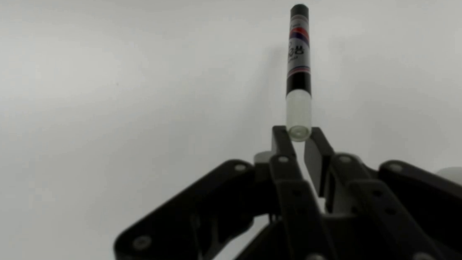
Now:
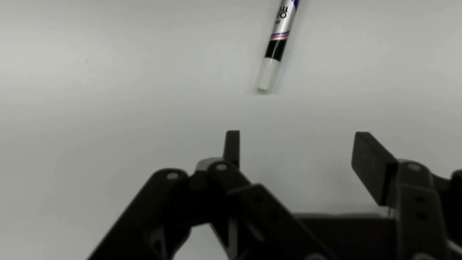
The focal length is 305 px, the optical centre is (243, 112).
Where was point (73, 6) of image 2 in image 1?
[103, 34]
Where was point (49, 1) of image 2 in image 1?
[84, 31]
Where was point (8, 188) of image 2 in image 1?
[66, 185]
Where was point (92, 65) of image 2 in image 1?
[123, 82]
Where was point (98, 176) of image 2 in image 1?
[135, 171]
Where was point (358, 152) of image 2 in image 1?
on the gripper
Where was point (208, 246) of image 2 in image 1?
hidden
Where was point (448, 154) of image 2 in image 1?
[423, 134]
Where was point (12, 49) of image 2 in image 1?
[58, 73]
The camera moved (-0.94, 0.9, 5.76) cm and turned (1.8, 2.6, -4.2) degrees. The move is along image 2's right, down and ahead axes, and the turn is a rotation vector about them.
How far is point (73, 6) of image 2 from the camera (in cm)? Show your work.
In image 1: (103, 34)
Lens distortion: small
Without the rotation = (103, 34) rotated by (-1.8, -2.6, 4.2) degrees = (93, 32)
Parallax in y = 32 - 6 = 26 px
Pixels from centre = 32 - 112 = -80 px
Depth = (focal length × move down - pixels from centre × move ahead) / parallax = (305 × 0.9 - (-80) × 5.76) / 26 = (274.5 - (-460.8)) / 26 = 735.3 / 26 = 28.3 cm
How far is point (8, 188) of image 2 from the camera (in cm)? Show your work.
In image 1: (66, 185)
Lens distortion: small
Without the rotation = (66, 185) rotated by (-1.8, -2.6, 4.2) degrees = (40, 183)
Parallax in x = 40 - 8 = 32 px
Pixels from centre = 40 - 243 = -203 px
Depth = (focal length × move right - pixels from centre × move ahead) / parallax = (305 × (-0.94) - (-203) × 5.76) / 32 = (-286.7 - (-1169.28)) / 32 = 882.58 / 32 = 27.6 cm
